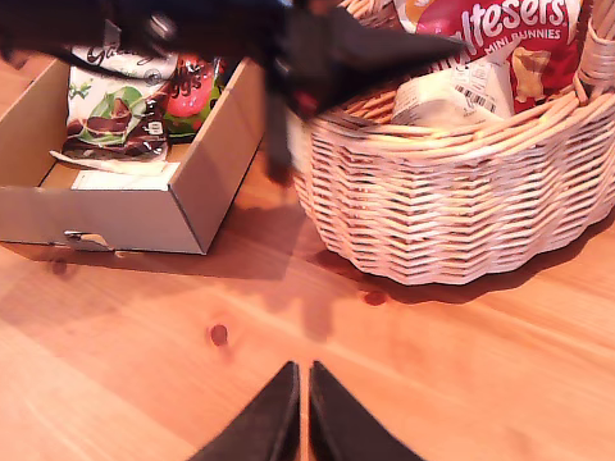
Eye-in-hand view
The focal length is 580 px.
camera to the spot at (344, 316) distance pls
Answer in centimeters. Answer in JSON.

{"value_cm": 35.6}

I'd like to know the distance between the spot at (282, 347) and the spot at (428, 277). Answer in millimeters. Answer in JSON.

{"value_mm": 97}

